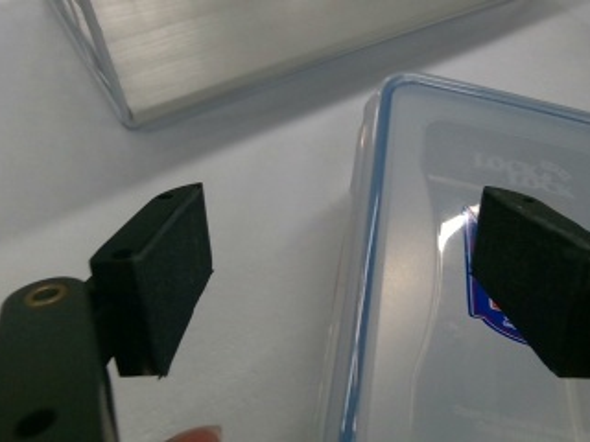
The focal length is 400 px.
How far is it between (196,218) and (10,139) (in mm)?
183

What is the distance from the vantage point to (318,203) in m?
0.222

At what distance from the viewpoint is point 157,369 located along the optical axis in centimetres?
7.9

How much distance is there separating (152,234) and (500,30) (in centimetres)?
36.8

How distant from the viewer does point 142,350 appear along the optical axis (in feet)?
0.253

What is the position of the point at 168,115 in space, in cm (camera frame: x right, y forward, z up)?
(-7.5, 24.4, 6.4)

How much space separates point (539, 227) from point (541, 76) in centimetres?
29.5

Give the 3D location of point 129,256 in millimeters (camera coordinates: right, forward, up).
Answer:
(-29, 72, -6)

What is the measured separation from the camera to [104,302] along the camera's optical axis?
74 mm

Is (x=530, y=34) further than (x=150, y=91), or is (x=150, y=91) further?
(x=530, y=34)

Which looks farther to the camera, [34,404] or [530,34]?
[530,34]

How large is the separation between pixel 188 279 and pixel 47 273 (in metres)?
0.129

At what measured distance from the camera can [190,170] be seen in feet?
0.735

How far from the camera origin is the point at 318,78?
27.7 cm

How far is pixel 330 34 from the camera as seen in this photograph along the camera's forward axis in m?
0.283

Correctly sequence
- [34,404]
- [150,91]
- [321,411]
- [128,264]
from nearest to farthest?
[34,404] → [128,264] → [321,411] → [150,91]

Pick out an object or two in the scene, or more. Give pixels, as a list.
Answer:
- box lid (513, 174)

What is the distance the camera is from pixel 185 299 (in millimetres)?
90
